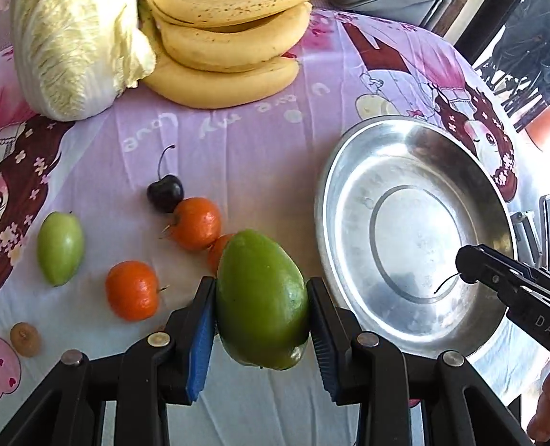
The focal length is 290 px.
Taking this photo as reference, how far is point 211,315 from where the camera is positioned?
0.097m

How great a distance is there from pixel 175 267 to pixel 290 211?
98 millimetres

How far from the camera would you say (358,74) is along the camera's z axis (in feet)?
1.025

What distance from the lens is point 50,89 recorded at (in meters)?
0.159

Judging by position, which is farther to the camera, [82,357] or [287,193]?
[287,193]

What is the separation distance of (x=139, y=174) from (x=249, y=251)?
156 mm

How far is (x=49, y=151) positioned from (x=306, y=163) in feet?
0.782

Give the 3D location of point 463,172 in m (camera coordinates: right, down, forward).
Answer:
(0.208, -0.053, 0.269)

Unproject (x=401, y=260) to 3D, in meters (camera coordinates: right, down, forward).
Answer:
(0.110, 0.033, 0.238)

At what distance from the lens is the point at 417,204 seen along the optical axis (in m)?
0.262

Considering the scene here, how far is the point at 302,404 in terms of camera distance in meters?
0.179

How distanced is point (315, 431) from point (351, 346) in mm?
151

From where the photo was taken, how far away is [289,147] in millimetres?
250

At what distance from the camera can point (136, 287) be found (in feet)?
0.532

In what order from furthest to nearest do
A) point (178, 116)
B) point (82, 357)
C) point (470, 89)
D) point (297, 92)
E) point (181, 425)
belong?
point (470, 89) > point (297, 92) > point (178, 116) > point (181, 425) > point (82, 357)

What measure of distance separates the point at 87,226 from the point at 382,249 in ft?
0.791

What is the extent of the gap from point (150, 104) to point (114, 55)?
0.242ft

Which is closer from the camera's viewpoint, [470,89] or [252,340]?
[252,340]

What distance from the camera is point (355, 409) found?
0.596ft

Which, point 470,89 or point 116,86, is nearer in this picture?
point 116,86

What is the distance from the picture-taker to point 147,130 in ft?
0.749

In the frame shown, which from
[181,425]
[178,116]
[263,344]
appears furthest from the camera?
[178,116]

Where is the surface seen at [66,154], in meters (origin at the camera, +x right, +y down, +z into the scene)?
(-0.186, -0.060, 0.208)
